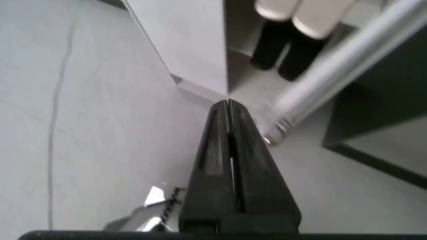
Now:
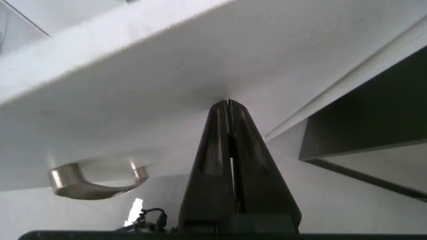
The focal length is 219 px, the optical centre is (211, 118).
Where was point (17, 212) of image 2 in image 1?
[78, 168]
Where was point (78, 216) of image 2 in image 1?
[126, 177]
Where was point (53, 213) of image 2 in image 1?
[106, 172]
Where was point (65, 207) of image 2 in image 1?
[115, 168]
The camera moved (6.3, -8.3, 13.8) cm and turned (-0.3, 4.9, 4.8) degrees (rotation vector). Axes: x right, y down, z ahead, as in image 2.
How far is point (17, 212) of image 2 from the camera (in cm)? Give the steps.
In image 1: (78, 168)
Lens distortion: small
Without the rotation = (78, 168) rotated by (0.3, -4.9, -4.8) degrees = (56, 182)
Disparity in x = 56 - 17 = 39 px
Pixels from centre = 56 - 211 = -155 px
Depth = (focal length * move right - pixels from centre * move ahead) / disparity = (219 * 6.3 - (-155) * 13.8) / 39 = (1379.7 - (-2139)) / 39 = 3518.7 / 39 = 90.2 cm
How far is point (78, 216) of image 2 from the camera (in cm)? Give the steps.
In image 1: (126, 177)
Lens distortion: small
Without the rotation = (126, 177) rotated by (0.3, -4.9, -4.8) degrees = (109, 186)
Disparity in x = 109 - 78 = 31 px
Pixels from centre = 109 - 211 = -102 px
Depth = (focal length * move right - pixels from centre * move ahead) / disparity = (219 * 6.3 - (-102) * 13.8) / 31 = (1379.7 - (-1407.6)) / 31 = 2787.3 / 31 = 89.9 cm
